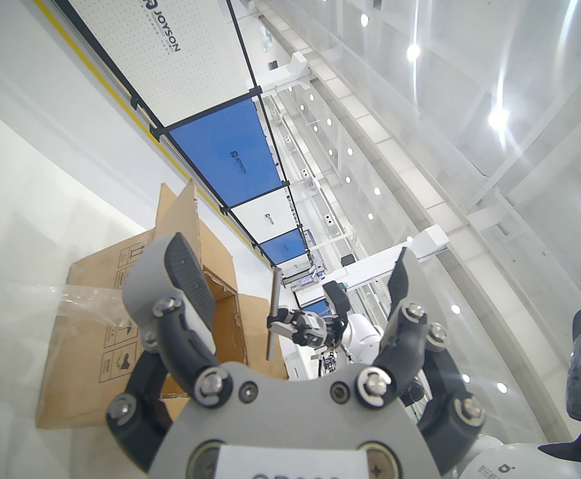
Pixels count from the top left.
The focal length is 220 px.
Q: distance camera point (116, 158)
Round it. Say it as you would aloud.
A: one hundred fifty-one centimetres
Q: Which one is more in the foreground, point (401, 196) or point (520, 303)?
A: point (520, 303)
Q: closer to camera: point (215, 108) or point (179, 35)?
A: point (179, 35)
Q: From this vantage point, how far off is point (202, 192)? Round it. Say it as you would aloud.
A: two hundred ninety-four centimetres
